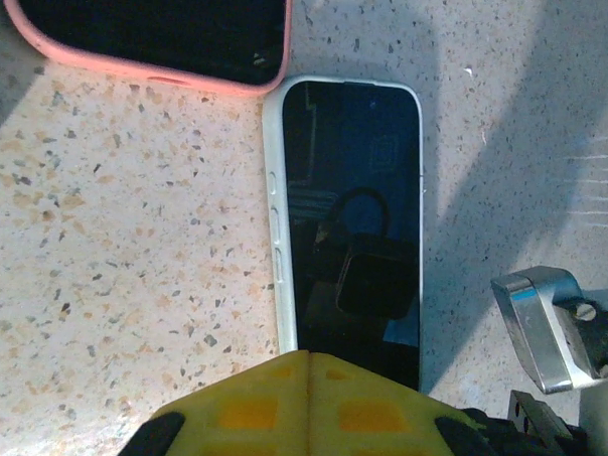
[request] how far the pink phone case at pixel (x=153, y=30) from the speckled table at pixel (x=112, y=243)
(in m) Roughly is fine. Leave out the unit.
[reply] 0.06
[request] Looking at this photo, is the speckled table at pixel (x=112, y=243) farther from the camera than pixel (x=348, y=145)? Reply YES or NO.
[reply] NO
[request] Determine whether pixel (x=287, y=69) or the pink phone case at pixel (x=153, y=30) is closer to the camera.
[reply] pink phone case at pixel (x=153, y=30)
